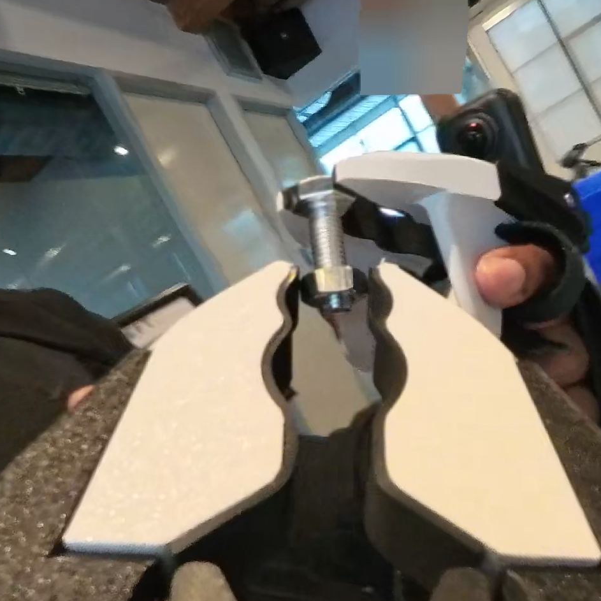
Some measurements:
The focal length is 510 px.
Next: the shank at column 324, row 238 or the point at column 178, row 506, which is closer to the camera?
Should be the point at column 178, row 506.
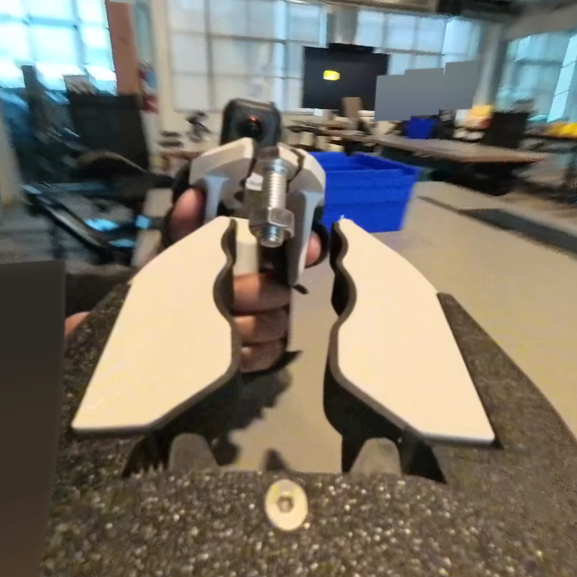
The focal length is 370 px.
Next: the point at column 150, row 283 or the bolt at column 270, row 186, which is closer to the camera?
Should be the point at column 150, row 283.
